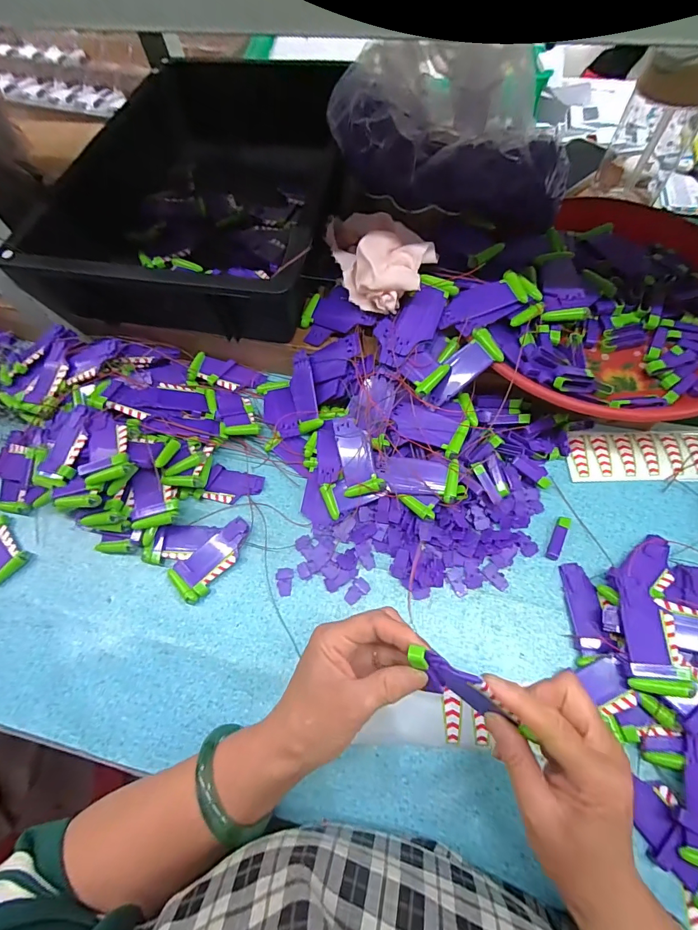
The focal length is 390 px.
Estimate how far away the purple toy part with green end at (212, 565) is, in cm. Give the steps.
Endpoints: (172, 584), (249, 527)
True size ≈ 9.8 cm
Apparent size = √((249 − 172)² + (584 − 527)²) = 96 px
Depth = focal length × true size ÷ apparent size = 390 × 9.8 ÷ 96 = 39.8 cm
